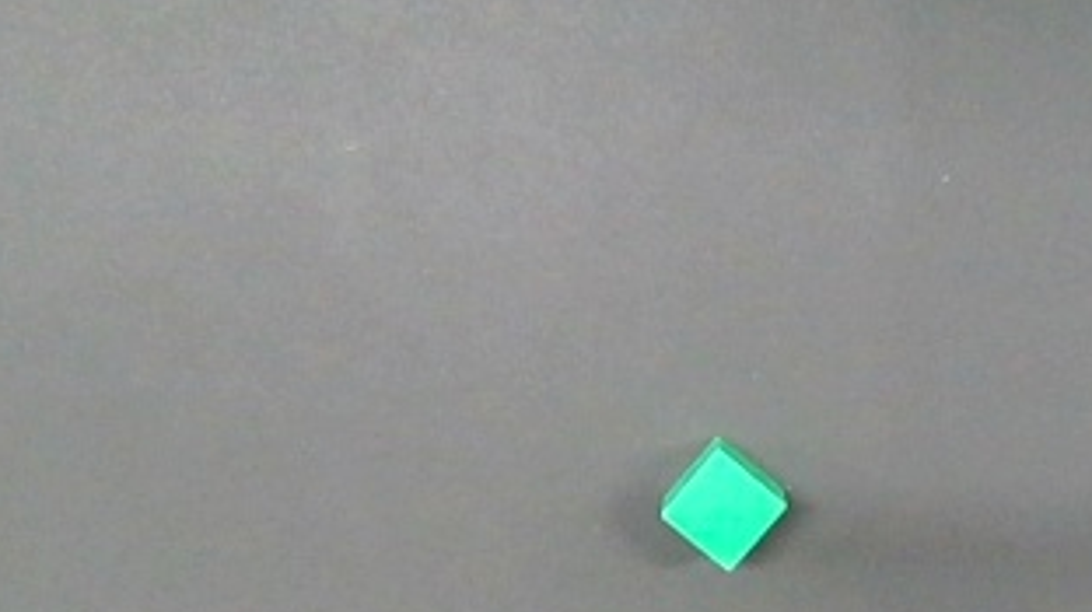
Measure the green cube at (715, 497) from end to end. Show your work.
Actual size ≈ 4.1 cm
Opposite edges: (683, 471), (764, 538)
Size in pixels = sqrt((764 - 683)^2 + (538 - 471)^2) = 105 px
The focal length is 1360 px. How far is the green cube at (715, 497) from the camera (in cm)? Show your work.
Distance from the camera = focal length * actual size / size in pixels = 1360 * 4.1 / 105 = 53.1 cm
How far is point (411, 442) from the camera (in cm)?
56.0
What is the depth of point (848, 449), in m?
0.555
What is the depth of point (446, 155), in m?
0.535
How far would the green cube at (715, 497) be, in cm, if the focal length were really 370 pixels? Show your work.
Distance from the camera = focal length * actual size / size in pixels = 370 * 4.1 / 105 = 14.4 cm
